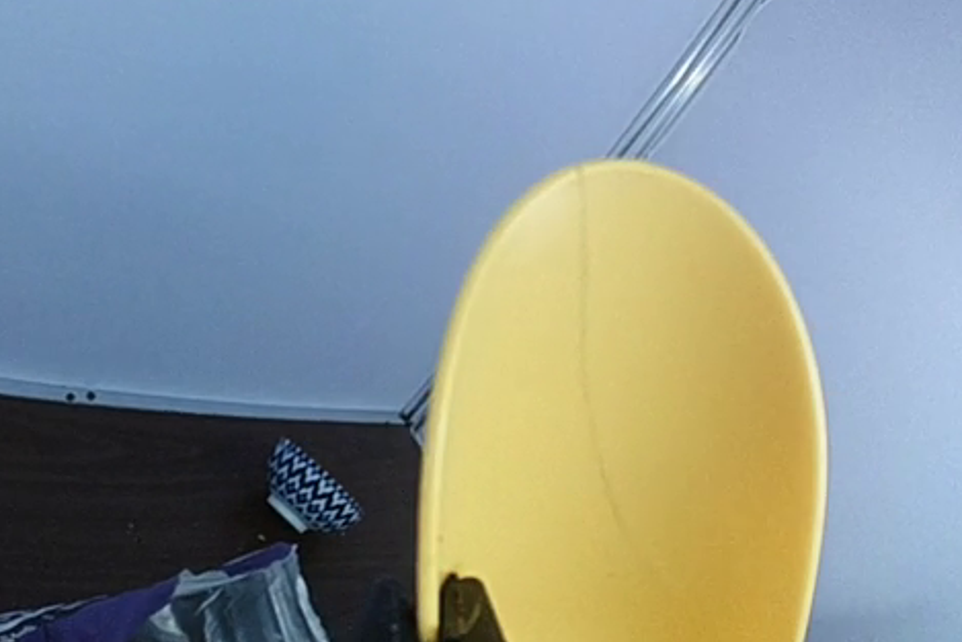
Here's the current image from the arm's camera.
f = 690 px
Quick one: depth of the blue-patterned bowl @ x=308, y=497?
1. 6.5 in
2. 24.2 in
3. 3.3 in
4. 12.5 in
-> 2
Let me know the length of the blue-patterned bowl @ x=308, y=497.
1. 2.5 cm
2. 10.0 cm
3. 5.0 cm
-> 2
